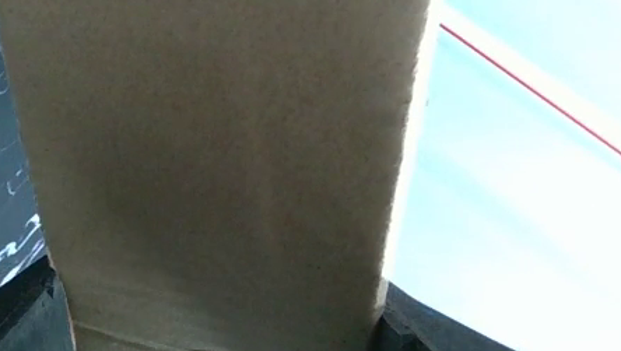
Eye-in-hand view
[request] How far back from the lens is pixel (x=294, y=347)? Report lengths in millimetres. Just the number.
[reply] 110
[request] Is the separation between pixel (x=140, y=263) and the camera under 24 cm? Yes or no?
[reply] Yes.
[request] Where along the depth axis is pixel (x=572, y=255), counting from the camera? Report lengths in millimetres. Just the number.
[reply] 786
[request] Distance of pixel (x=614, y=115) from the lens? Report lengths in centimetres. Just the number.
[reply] 80.6
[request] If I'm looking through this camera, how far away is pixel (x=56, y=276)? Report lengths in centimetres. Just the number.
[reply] 11.3
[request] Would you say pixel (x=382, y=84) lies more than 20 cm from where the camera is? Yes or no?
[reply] No.
